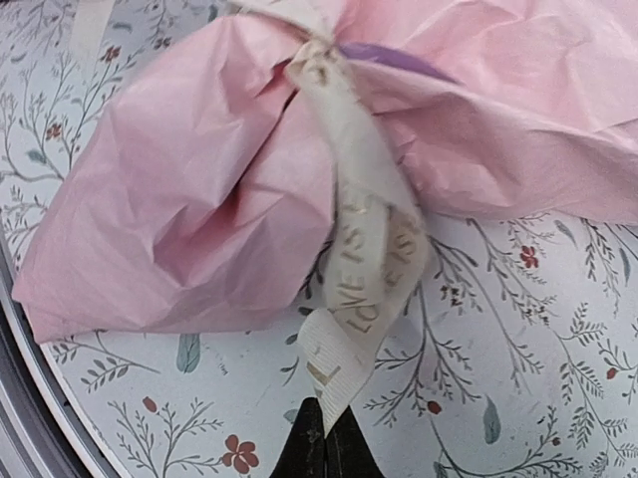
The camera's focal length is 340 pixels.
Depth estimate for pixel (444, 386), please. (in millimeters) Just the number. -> 146
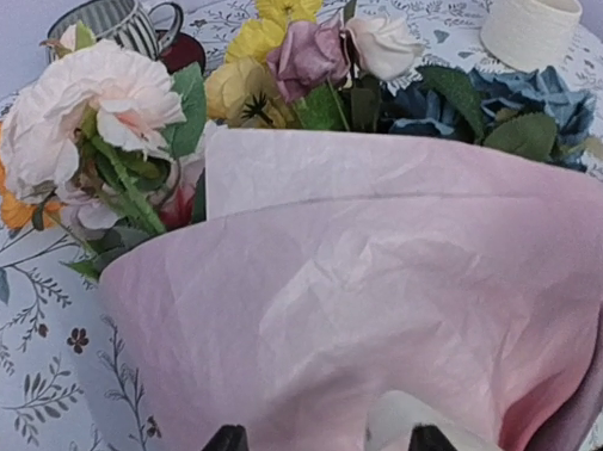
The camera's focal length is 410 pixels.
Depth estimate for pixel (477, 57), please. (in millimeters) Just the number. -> 385
